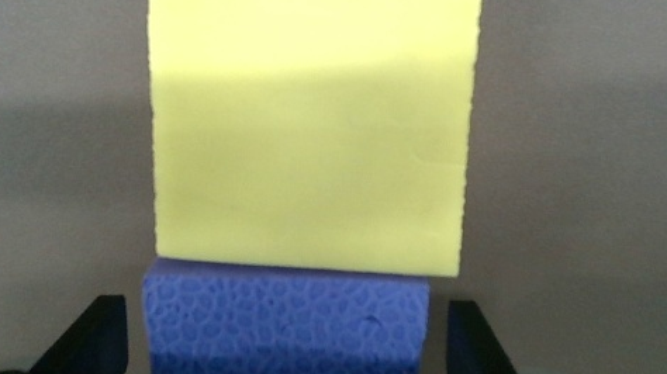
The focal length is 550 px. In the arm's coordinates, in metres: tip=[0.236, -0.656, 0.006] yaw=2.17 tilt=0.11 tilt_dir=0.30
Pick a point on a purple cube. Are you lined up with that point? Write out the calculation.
Purple cube: at (284, 355)
Going straight down, the gripper lands at: (288, 327)
Offset right in the image ≈ 0.004 m
Offset up in the image ≈ 0.016 m, ignoring height (the point only appears below the landing spot because of the viewpoint)
Image right, in the arm's axes = (cos(yaw), sin(yaw)) = (cos(2.17), sin(2.17)) = (-0.564, 0.826)
Image up, in the arm's axes = (-sin(yaw), cos(yaw)) = (-0.826, -0.564)
Move = offset right × image right + offset up × image up = 0.004 × (-0.564, 0.826) + 0.016 × (-0.826, -0.564) = (-0.015, -0.006) m
New position = tip + move = (0.236, -0.656) + (-0.015, -0.006) = (0.221, -0.662) m
Distance to move = √((-0.015)² + (-0.006)²) = 0.016 m
Lined up (within 0.02 m)? 0.016 < 0.02, so yes
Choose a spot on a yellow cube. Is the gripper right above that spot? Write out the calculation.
Yellow cube: at (315, 123)
Going straight down, the gripper lands at: (288, 327)
Offset right in the image ≈ 0.012 m
Offset up in the image ≈ 0.071 m
Image right, in the arm's axes = (cos(yaw), sin(yaw)) = (cos(2.17), sin(2.17)) = (-0.564, 0.826)
Image up, in the arm's axes = (-sin(yaw), cos(yaw)) = (-0.826, -0.564)
Move = offset right × image right + offset up × image up = 0.012 × (-0.564, 0.826) + 0.071 × (-0.826, -0.564) = (-0.065, -0.030) m
New position = tip + move = (0.236, -0.656) + (-0.065, -0.030) = (0.171, -0.686) m
Distance to move = √((-0.065)² + (-0.030)²) = 0.072 m
Lined up (within 0.02 m)? 0.072 ≥ 0.02, so no
